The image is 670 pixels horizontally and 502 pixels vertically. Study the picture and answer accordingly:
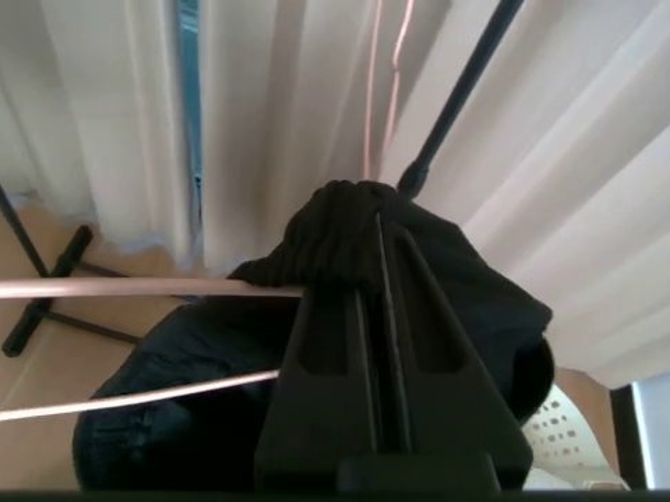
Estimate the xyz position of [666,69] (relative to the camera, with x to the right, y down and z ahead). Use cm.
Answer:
(46.0, -25.3, 61.7)

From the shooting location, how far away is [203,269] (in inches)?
51.02

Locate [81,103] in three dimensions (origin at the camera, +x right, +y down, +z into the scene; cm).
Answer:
(-51.1, -29.7, 88.6)

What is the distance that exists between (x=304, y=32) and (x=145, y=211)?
2.355 ft

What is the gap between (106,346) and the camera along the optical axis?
3.621 feet

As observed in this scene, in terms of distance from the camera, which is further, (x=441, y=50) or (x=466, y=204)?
(x=466, y=204)

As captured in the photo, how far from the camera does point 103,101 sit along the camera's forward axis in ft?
2.840

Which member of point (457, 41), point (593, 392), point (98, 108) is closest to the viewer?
point (457, 41)

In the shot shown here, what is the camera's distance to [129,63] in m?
0.776

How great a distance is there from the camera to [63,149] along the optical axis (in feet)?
3.415

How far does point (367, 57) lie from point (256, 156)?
0.364 metres

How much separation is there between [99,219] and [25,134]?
0.950 feet

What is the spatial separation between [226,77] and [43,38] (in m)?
0.326

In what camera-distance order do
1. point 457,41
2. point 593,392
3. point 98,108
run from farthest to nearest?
point 593,392 → point 98,108 → point 457,41

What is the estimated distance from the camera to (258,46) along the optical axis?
74.0 centimetres

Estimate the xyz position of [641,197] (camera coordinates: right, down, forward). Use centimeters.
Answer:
(56.0, -9.8, 81.5)

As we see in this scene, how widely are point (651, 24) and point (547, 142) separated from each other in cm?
23.2

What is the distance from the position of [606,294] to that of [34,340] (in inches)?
53.93

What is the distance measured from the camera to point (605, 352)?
1.241 metres

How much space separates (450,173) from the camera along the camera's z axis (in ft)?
2.956

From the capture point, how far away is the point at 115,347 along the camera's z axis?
110.8 cm

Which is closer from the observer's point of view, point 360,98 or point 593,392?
point 360,98
